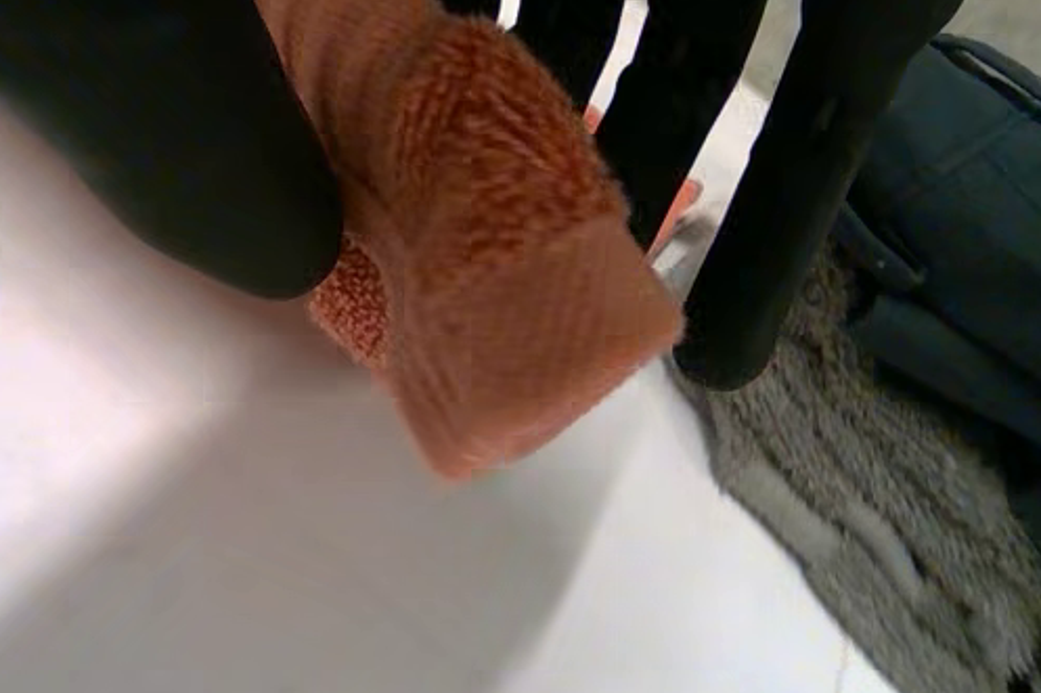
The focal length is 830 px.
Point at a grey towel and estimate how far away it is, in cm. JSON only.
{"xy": [893, 539], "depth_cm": 23.9}
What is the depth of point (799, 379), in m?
0.243
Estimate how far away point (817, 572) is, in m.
0.248
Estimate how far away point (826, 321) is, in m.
0.234
